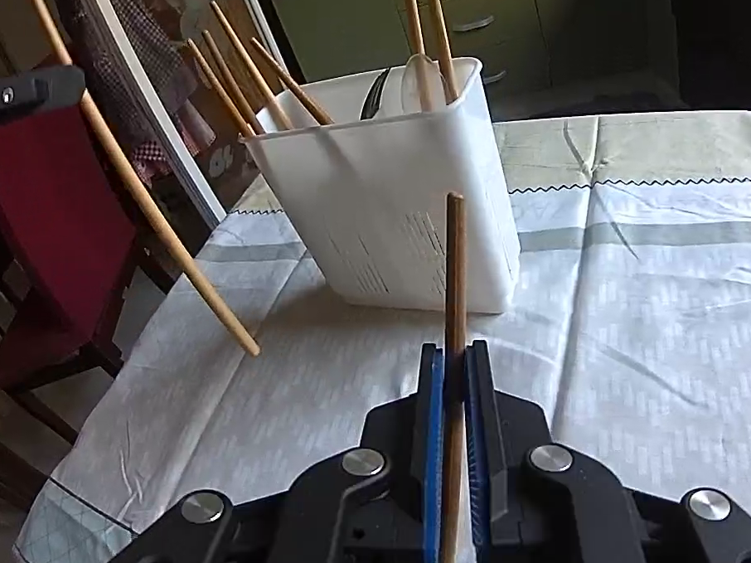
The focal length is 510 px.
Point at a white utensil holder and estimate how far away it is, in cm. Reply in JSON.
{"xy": [364, 188], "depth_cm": 28.0}
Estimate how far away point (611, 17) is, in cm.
165.0
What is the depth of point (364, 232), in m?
0.309
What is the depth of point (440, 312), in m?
0.352
